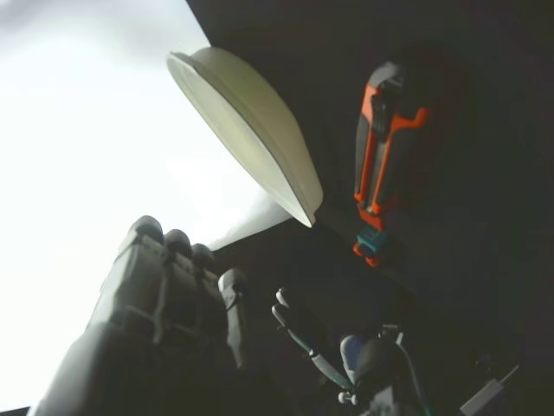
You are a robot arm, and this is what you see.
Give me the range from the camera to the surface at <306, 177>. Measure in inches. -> That's 11.7 in.
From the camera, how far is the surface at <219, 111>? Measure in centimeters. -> I'd say 37.1 cm.
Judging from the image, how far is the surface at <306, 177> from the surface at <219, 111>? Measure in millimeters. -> It's about 160 mm.
